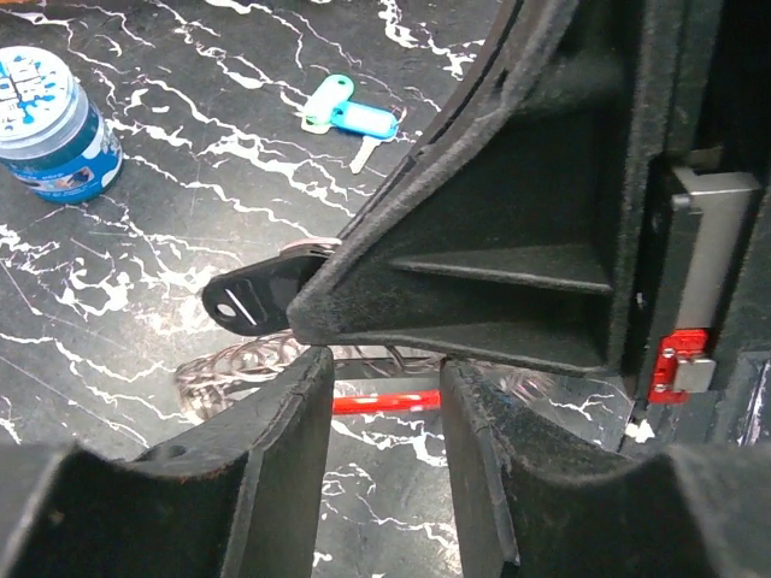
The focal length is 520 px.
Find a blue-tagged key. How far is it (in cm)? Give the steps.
Pixel: (362, 119)
Opposite edges: (333, 112), (396, 128)
Size in the image = sqrt((396 - 333)^2 + (128 - 112)^2) = 65 px
Real size: about 4.7 cm
Distance = focal length * real size / size in the image = 520 * 4.7 / 65 = 37.6 cm
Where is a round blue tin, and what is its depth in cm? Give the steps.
Pixel: (21, 107)
Opposite edges: (3, 164), (77, 81)
Size in the image = sqrt((77 - 3)^2 + (164 - 81)^2) = 111 px
Real size: about 6.3 cm
Distance = focal length * real size / size in the image = 520 * 6.3 / 111 = 29.5 cm
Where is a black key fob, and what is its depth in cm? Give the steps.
Pixel: (247, 295)
Opposite edges: (261, 263), (287, 328)
Size in the image = sqrt((287 - 261)^2 + (328 - 263)^2) = 70 px
Real size: about 1.9 cm
Distance = focal length * real size / size in the image = 520 * 1.9 / 70 = 14.1 cm
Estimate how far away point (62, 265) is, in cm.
32.5
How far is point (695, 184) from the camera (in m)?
0.081
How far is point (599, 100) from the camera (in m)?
0.087
